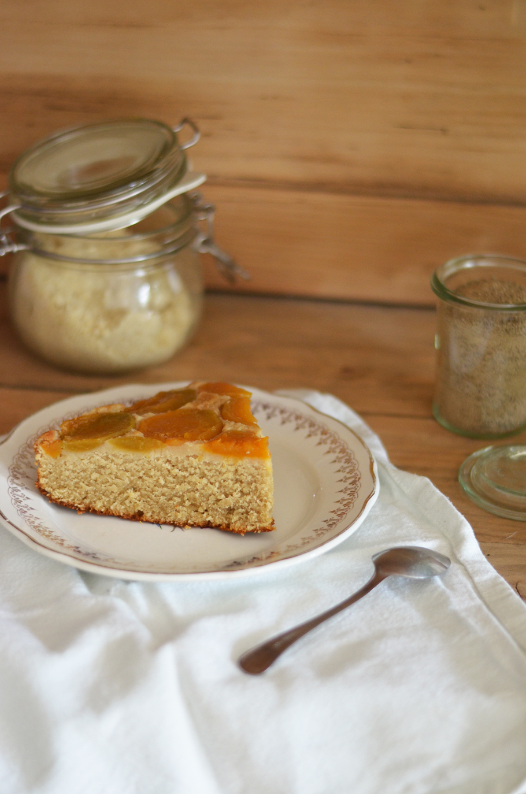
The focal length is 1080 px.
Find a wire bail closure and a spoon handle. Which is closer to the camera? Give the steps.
Wire bail closure: at (210, 244), depth ≈ 68.2 cm
Spoon handle: at (290, 636), depth ≈ 45.6 cm
Compare the depths: 45.6 < 68.2
Closer: spoon handle
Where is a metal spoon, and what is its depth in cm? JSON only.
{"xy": [382, 567], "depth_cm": 48.7}
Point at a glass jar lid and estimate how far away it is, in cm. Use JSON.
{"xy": [100, 175], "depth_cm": 62.9}
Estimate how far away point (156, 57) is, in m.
0.679
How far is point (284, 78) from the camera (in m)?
0.680
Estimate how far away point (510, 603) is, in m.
0.473
